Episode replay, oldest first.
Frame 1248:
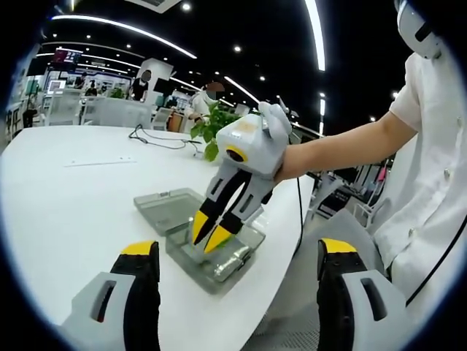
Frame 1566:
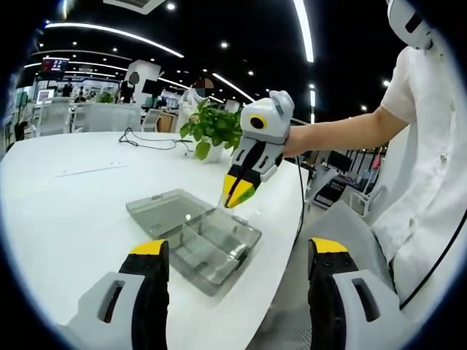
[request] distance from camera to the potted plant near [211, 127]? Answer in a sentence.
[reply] From the lens, the potted plant near [211, 127] is about 69.1 cm away.
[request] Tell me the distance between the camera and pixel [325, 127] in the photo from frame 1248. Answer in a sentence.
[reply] The distance between the lens and pixel [325, 127] in the photo from frame 1248 is 477.3 cm.
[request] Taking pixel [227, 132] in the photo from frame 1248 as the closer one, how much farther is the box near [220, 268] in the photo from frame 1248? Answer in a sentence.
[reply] The box near [220, 268] in the photo from frame 1248 is more remote from the camera than pixel [227, 132] in the photo from frame 1248 by 7.0 cm.
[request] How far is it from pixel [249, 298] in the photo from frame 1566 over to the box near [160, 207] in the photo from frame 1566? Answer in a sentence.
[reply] The segment joining pixel [249, 298] in the photo from frame 1566 and the box near [160, 207] in the photo from frame 1566 has a length of 24.7 cm.
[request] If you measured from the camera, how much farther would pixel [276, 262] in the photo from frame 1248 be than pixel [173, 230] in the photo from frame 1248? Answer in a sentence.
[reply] Along the optical axis, pixel [276, 262] in the photo from frame 1248 is offset behind pixel [173, 230] in the photo from frame 1248 by 6.3 cm.
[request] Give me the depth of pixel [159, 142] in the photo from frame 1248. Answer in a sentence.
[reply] The range from the camera to pixel [159, 142] in the photo from frame 1248 is 79.0 cm.
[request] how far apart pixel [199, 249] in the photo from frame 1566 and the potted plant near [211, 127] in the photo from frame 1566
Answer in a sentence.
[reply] Pixel [199, 249] in the photo from frame 1566 and the potted plant near [211, 127] in the photo from frame 1566 are 57.3 cm apart.
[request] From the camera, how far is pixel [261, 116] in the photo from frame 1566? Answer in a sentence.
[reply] The distance between the lens and pixel [261, 116] in the photo from frame 1566 is 21.4 cm.
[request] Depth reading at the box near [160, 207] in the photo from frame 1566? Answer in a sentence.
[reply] Relative to the camera, the box near [160, 207] in the photo from frame 1566 sits at a depth of 29.4 cm.
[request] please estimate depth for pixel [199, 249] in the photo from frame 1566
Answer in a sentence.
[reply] Along the camera's viewing axis, pixel [199, 249] in the photo from frame 1566 is 23.5 cm out.
